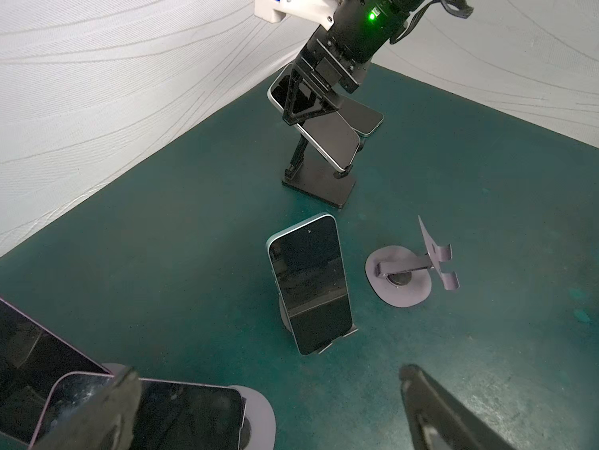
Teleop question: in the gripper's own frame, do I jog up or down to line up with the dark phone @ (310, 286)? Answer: down
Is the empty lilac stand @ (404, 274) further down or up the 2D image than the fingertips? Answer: up
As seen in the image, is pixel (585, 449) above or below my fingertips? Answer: below
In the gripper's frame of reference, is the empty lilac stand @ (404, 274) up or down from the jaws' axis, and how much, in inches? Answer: down by 5.0
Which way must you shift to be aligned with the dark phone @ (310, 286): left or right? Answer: right
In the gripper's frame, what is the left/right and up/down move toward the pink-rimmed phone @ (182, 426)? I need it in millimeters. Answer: left by 66, then down by 136
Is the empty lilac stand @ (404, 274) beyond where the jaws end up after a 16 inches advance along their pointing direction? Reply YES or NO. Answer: NO
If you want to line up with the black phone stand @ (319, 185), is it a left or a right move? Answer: right
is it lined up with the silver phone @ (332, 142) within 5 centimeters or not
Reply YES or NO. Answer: NO
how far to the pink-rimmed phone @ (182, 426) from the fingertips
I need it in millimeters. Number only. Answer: 163
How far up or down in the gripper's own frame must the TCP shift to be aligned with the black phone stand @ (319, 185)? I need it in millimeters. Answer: down by 55
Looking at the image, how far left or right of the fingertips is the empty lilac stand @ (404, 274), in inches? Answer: right by 7.4
